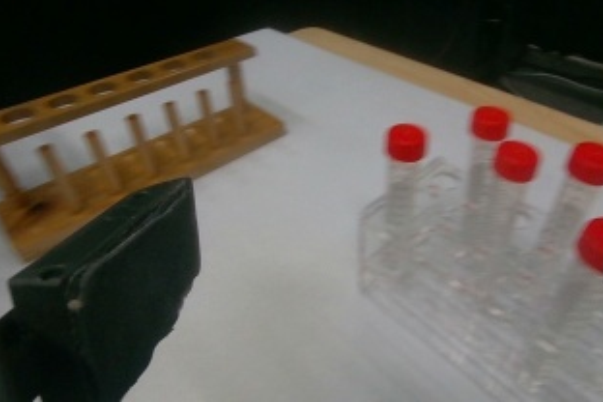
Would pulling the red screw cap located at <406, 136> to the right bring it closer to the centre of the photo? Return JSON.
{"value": "no"}
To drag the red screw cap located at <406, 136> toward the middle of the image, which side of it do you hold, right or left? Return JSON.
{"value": "left"}
